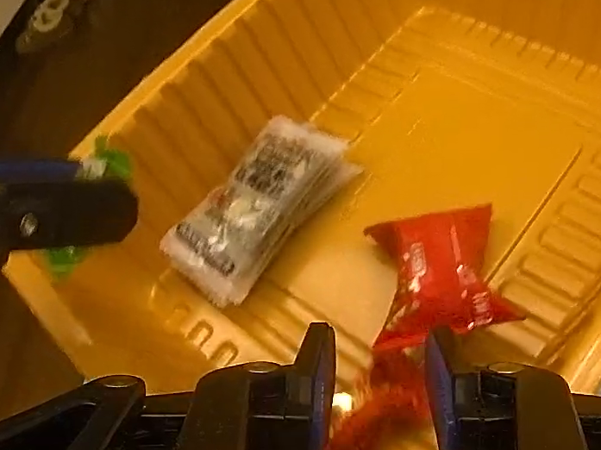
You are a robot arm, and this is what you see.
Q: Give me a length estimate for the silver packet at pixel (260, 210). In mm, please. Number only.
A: 87
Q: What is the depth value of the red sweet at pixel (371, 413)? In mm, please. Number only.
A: 205
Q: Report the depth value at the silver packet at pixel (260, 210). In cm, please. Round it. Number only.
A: 26
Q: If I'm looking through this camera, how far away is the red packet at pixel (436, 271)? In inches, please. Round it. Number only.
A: 9
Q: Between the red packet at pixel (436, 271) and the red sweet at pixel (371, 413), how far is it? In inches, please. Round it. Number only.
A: 2
